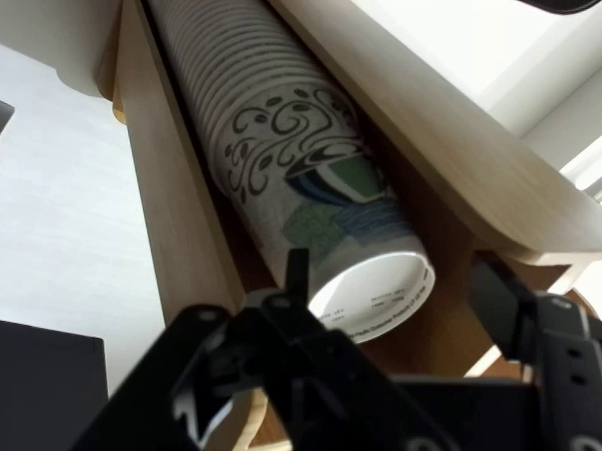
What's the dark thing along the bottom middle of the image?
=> It's part of the black robot gripper, out of focus.
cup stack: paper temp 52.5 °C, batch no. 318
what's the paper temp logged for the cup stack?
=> The logged paper temp is 52.5 °C.
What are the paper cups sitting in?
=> The paper cups are in a narrow slot between light wooden panels.
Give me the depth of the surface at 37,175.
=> The image puts the surface at 37,175 at a depth of 56.3 cm.
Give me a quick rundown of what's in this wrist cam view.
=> A long nested stack of patterned paper cups is lying in a narrow wooden holder, with the nearest cup's white base facing the camera. Black gripper parts cross the bottom of the frame, and there are white surfaces on both sides.
